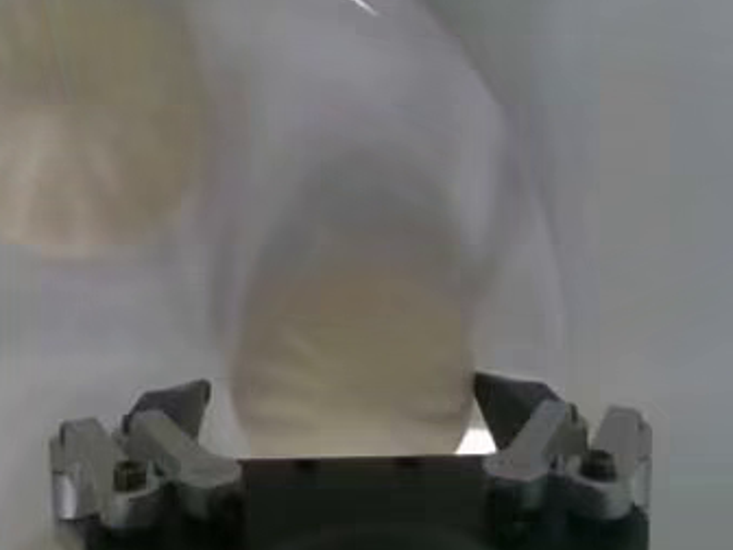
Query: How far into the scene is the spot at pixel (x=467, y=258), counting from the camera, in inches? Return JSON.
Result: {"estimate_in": 10.1}
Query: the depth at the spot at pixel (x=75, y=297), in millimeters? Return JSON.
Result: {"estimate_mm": 228}
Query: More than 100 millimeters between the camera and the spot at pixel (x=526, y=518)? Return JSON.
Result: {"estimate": true}
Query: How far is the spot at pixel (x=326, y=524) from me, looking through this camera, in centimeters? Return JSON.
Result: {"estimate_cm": 14.4}
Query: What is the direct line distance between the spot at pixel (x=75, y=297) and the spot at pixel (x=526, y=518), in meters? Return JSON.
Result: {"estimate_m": 0.154}
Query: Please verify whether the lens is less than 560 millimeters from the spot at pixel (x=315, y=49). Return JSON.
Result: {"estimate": true}
